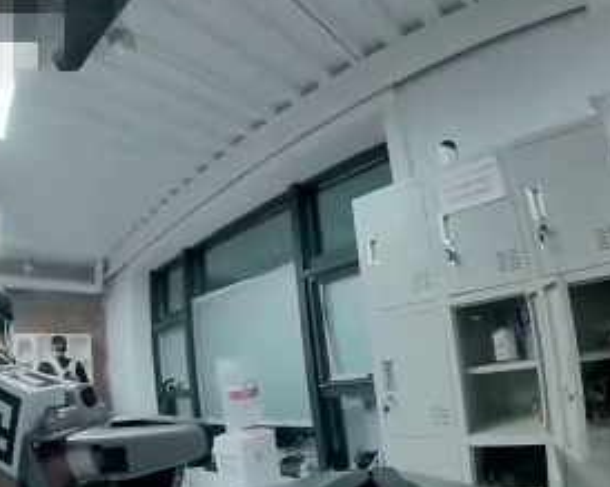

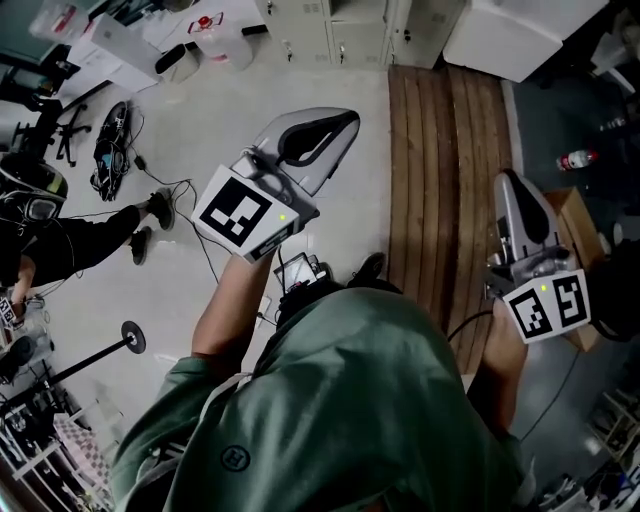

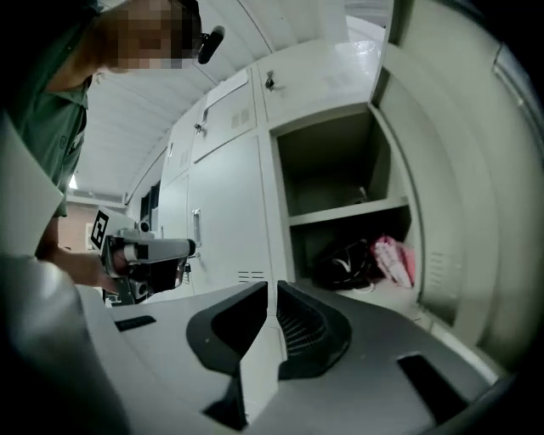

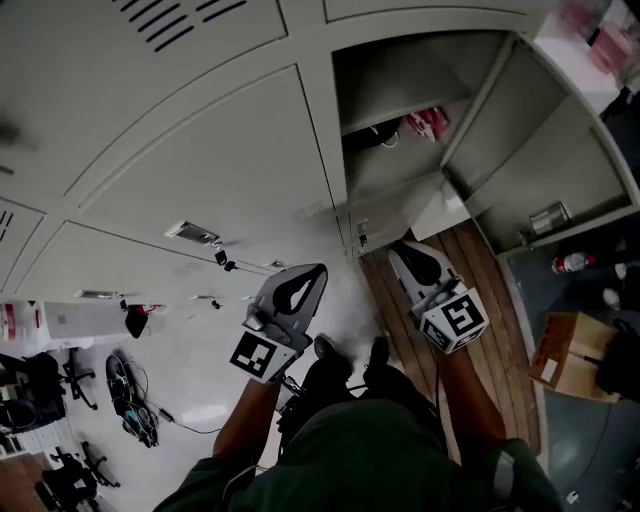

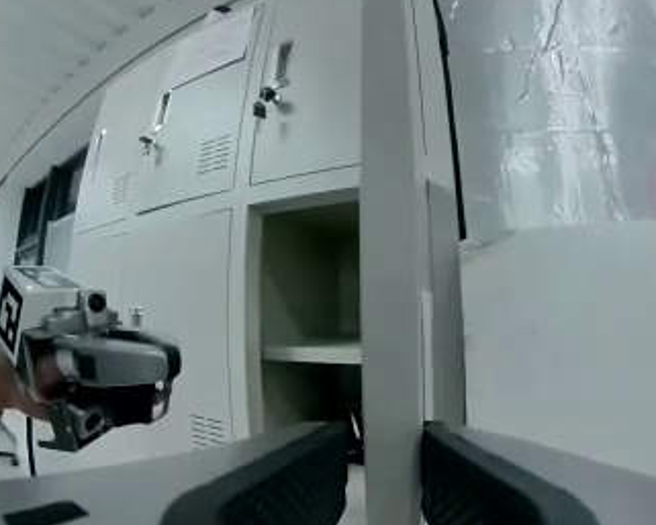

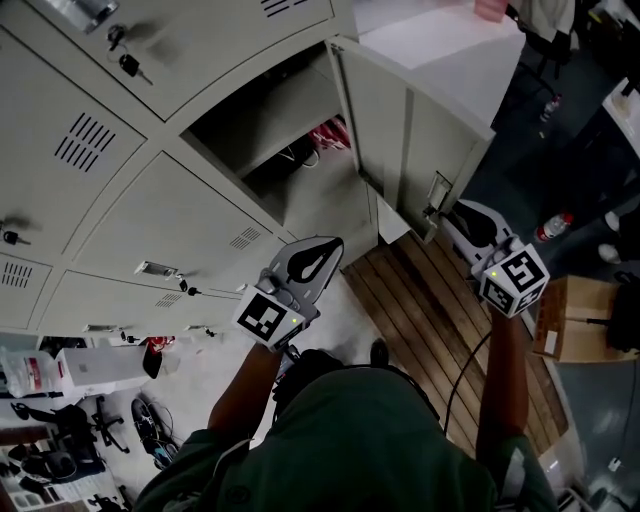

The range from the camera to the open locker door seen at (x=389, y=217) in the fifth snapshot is 0.1 m.
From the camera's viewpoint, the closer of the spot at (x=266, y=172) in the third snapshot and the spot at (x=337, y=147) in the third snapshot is the spot at (x=266, y=172) in the third snapshot.
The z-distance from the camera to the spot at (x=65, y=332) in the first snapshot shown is 4.0 m.
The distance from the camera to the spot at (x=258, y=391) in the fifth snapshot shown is 0.4 m.
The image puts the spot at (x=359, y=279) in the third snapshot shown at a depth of 0.3 m.
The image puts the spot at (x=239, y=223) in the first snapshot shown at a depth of 3.2 m.
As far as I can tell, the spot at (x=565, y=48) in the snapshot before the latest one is 0.3 m from the camera.
